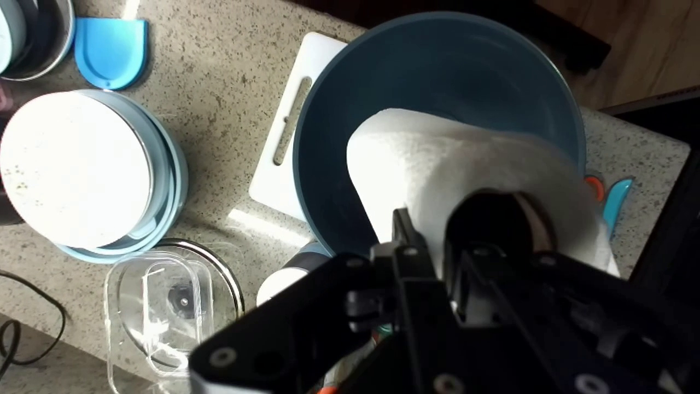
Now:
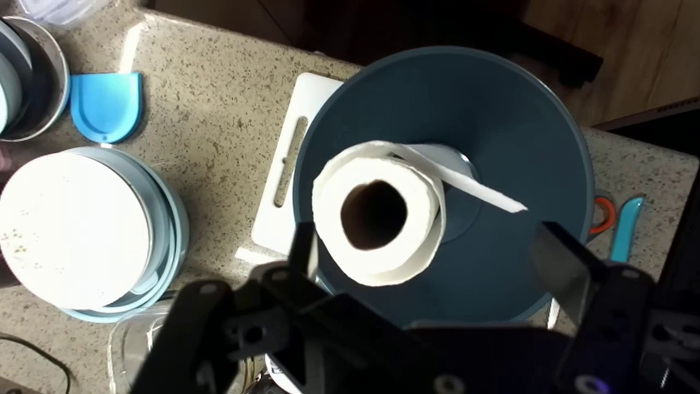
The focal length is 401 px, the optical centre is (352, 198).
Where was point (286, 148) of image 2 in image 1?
[289, 107]
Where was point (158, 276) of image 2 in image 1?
[156, 223]
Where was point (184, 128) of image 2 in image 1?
[188, 80]
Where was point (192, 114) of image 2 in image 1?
[196, 66]
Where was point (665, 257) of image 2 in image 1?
[646, 238]
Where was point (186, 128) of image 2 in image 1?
[190, 80]
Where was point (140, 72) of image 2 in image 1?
[146, 19]
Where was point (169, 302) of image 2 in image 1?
[166, 248]
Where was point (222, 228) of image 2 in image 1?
[220, 182]
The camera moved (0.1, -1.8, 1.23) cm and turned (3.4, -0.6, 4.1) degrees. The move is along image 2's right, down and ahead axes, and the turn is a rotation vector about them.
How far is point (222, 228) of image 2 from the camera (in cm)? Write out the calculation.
Same point in image 1: (220, 182)
Lens distortion: small
With the camera's turn undone = (220, 182) rotated by (-3.4, 0.6, -4.1) degrees = (225, 215)
Disparity in y = 215 - 228 = -13 px
Pixels from centre = 215 - 198 = 17 px
Depth = (focal length * move down - pixels from centre * move ahead) / disparity = (401 * (-1.8) - 17 * 1.23) / (-13) = (-721.8 - 20.91) / (-13) = -742.71 / (-13) = 57.1 cm
